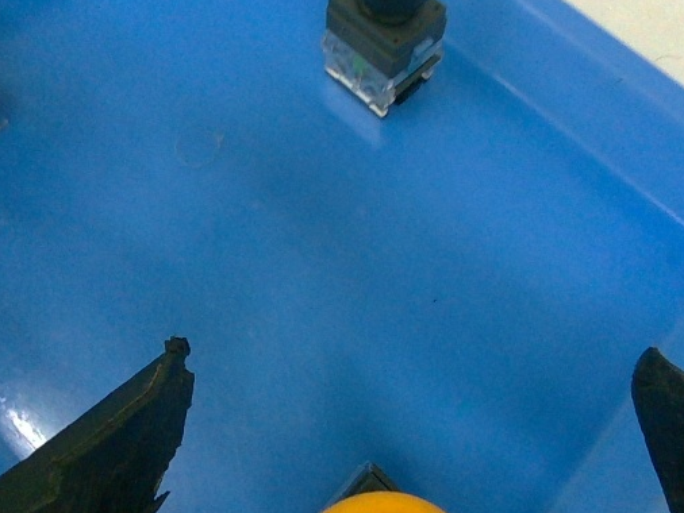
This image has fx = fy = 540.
Prompt: the spot at column 289, row 434 further than 0.4 metres from cam
Yes or no?
Response: no

Prompt: the spot at column 379, row 262 further than 0.3 metres from cam
Yes or no?
Response: no

Prompt: the spot at column 256, row 419 further than 0.3 metres from cam
Yes or no?
Response: no

Prompt: the spot at column 262, row 186 further than 0.43 metres from cam
Yes or no?
Response: no

Prompt: the spot at column 567, row 500 further than 0.3 metres from cam
Yes or no?
Response: no

Prompt: the spot at column 577, row 205 further than 0.1 metres from cam
Yes or no?
Response: yes

